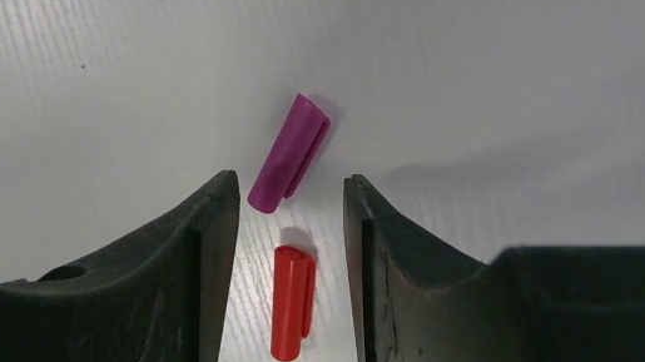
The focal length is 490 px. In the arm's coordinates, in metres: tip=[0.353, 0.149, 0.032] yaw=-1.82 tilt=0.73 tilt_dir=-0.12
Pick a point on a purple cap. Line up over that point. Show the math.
Purple cap: at (304, 127)
Where the gripper would land: (307, 163)
Offset right in the picture ≈ 0.000 m
Offset up in the picture ≈ 0.012 m
Picture right, in the arm's axes = (cos(yaw), sin(yaw)) = (cos(-1.82), sin(-1.82)) = (-0.247, -0.969)
Picture up, in the arm's axes = (-sin(yaw), cos(yaw)) = (0.969, -0.247)
Move = offset right * picture right + offset up * picture up = 0.000 * (-0.247, -0.969) + 0.012 * (0.969, -0.247) = (0.012, -0.003) m
New position = tip + move = (0.353, 0.149) + (0.012, -0.003) = (0.365, 0.146) m
Length of the move = sqrt(0.012^2 + (-0.003)^2) = 0.012 m
Lined up before the move (within 0.02 m)? 0.012 < 0.02, so yes
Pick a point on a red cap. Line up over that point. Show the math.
Red cap: at (293, 282)
Where the gripper would land: (307, 163)
Offset right in the picture ≈ -0.005 m
Offset up in the picture ≈ -0.042 m
Picture right, in the arm's axes = (cos(yaw), sin(yaw)) = (cos(-1.82), sin(-1.82)) = (-0.247, -0.969)
Picture up, in the arm's axes = (-sin(yaw), cos(yaw)) = (0.969, -0.247)
Move = offset right * picture right + offset up * picture up = -0.005 * (-0.247, -0.969) + (-0.042) * (0.969, -0.247) = (-0.039, 0.015) m
New position = tip + move = (0.353, 0.149) + (-0.039, 0.015) = (0.314, 0.164) m
Length of the move = sqrt((-0.039)^2 + 0.015^2) = 0.042 m
Lined up before the move (within 0.02 m)? 0.042 >= 0.02, so no
